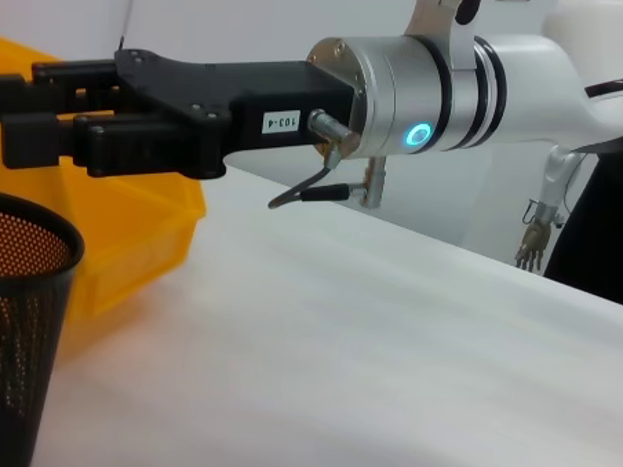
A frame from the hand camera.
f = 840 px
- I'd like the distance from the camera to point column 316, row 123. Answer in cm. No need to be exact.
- 35 cm from the camera.
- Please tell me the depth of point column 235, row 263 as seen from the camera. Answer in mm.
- 627 mm, roughly.
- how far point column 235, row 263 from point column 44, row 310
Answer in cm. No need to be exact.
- 32 cm or so.
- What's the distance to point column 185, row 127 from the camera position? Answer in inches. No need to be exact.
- Roughly 13 in.
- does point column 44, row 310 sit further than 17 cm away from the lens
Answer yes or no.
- Yes
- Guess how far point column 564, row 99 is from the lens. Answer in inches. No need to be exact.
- 16 in.
